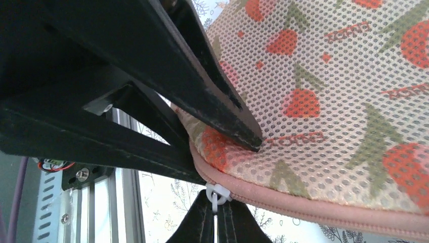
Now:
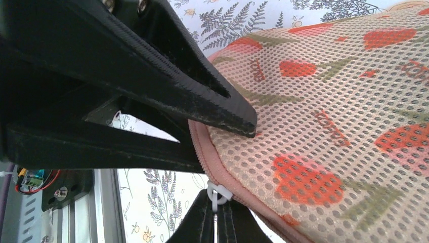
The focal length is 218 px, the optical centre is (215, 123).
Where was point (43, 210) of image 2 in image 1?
[64, 189]
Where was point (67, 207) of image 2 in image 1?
[87, 189]
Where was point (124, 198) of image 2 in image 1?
[145, 185]
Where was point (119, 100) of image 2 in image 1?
moved
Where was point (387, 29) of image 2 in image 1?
out of view
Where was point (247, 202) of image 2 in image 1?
moved
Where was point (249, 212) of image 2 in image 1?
on the gripper
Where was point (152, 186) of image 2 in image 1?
hidden
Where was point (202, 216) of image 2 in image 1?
on the gripper
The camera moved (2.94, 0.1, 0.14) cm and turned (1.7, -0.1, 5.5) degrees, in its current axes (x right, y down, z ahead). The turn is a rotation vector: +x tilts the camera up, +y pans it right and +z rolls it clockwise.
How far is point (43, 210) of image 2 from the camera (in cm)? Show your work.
Match in image 1: (64, 189)
Lens distortion: small
With the camera's turn undone = (64, 189) rotated by (-1.7, 0.1, -5.5) degrees = (70, 210)
Parallax in x = 70 - 43 = 27 px
Pixels from centre = 70 - 215 = -145 px
Depth = (focal length × move right - pixels from centre × move ahead) / parallax = (218 × 2.94 - (-145) × 0.14) / 27 = (640.92 - (-20.3)) / 27 = 661.22 / 27 = 24.5 cm
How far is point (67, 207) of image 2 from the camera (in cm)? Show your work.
Match in image 1: (87, 189)
Lens distortion: small
With the camera's turn undone = (87, 189) rotated by (-1.7, 0.1, -5.5) degrees = (93, 208)
Parallax in x = 93 - 67 = 26 px
Pixels from centre = 93 - 215 = -122 px
Depth = (focal length × move right - pixels from centre × move ahead) / parallax = (218 × 2.94 - (-122) × 0.14) / 26 = (640.92 - (-17.08)) / 26 = 658 / 26 = 25.3 cm
